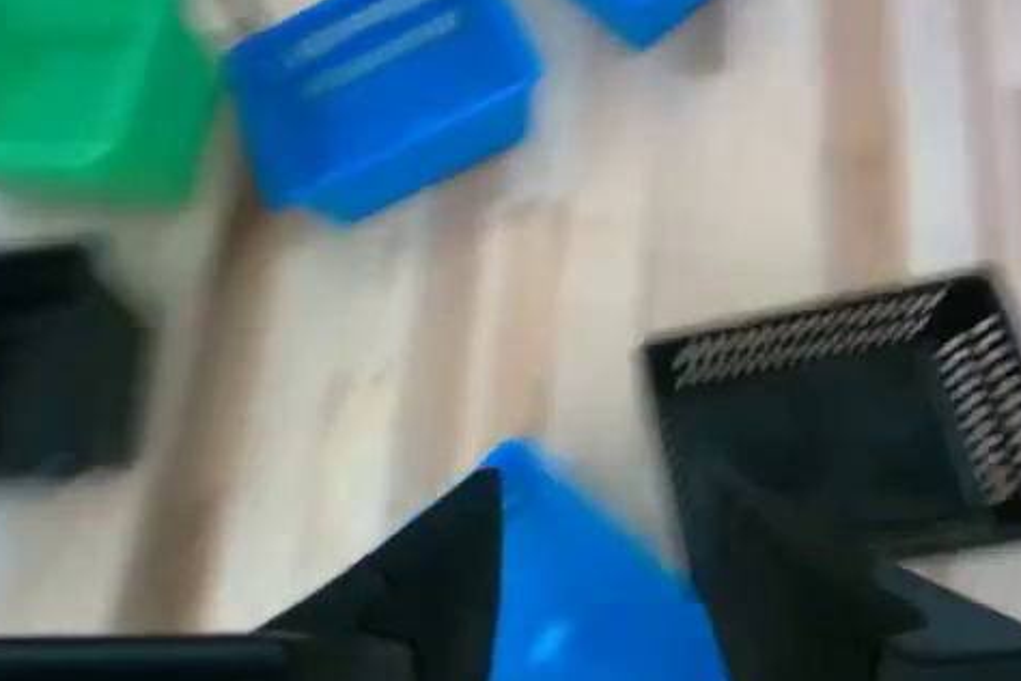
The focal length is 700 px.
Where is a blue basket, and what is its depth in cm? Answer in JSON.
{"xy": [382, 87], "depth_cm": 44.7}
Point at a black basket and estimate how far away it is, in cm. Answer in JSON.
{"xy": [860, 395], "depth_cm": 33.8}
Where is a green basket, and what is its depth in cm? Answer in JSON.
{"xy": [42, 93], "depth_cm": 41.4}
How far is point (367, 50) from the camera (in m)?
0.43
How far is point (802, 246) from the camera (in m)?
0.37
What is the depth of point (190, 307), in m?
0.39
